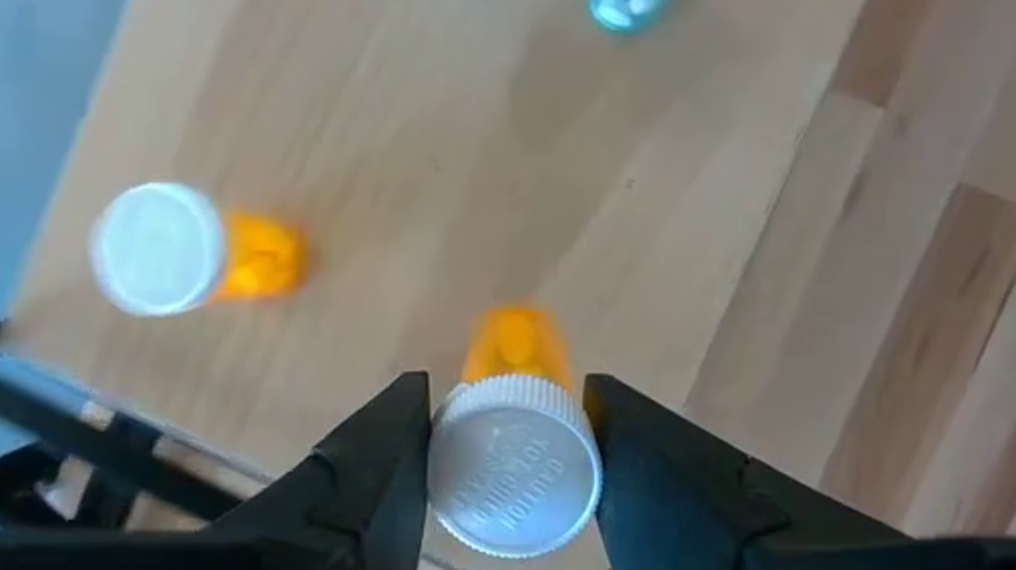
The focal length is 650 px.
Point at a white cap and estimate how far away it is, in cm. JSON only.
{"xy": [515, 458], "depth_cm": 9.3}
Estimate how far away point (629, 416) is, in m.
0.086
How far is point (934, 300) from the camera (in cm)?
31.3
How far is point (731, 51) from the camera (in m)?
0.178
